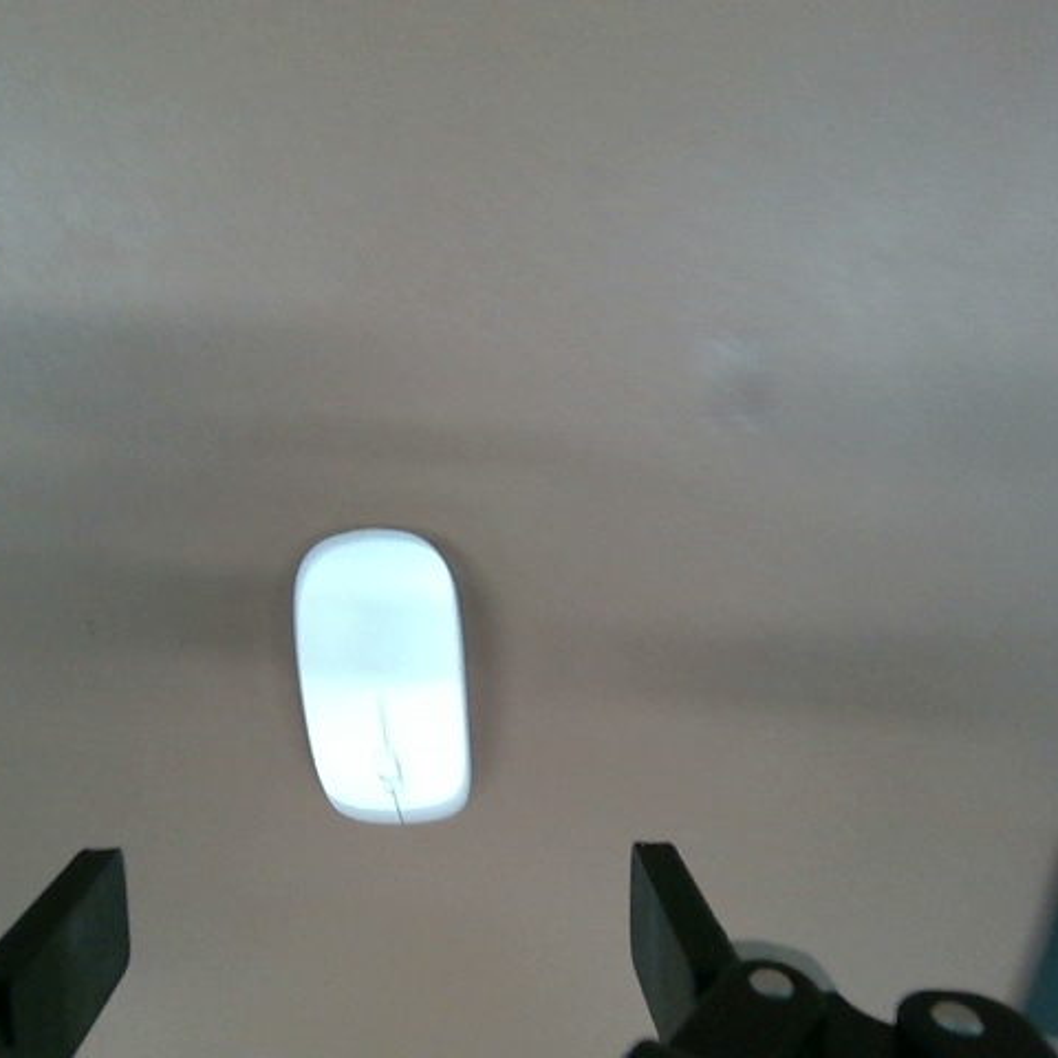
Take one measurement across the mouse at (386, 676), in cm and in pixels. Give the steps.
Actual span ≈ 6.2 cm
Opposite edges: (299, 683), (466, 670)
Span in the image = √((466 - 299)² + (683 - 670)²) = 168 px
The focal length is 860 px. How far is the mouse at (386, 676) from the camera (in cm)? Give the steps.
Distance from the camera = focal length · actual span / span in the image = 860 · 6.2 / 168 = 31.7 cm
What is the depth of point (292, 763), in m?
0.338
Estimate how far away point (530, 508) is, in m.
0.305
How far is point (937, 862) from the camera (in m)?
0.332
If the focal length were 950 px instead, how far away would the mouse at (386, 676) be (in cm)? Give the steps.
Distance from the camera = focal length · actual span / span in the image = 950 · 6.2 / 168 = 35.1 cm
